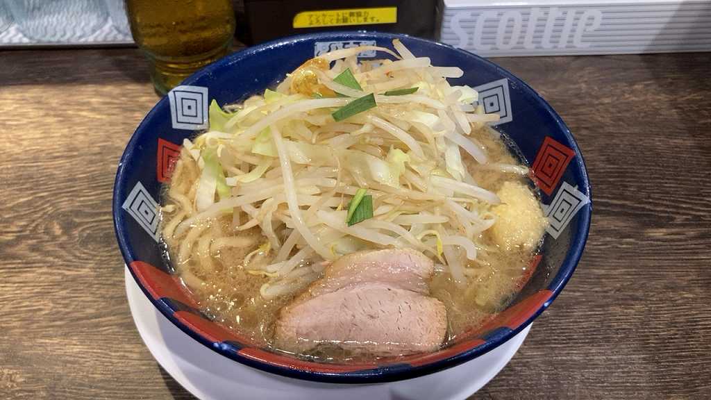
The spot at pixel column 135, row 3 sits 42.1 centimeters from the camera.
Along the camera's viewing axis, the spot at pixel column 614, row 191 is 41.5 centimeters out.
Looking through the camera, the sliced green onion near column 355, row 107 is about 31.6 centimeters away.
